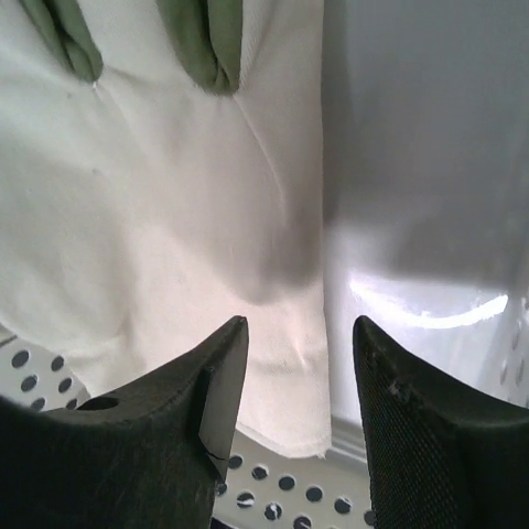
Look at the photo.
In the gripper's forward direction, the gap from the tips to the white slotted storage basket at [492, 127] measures 3.6 centimeters.
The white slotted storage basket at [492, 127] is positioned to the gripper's right.
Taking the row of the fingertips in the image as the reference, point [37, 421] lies below it.
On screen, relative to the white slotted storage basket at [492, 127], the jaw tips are lower.
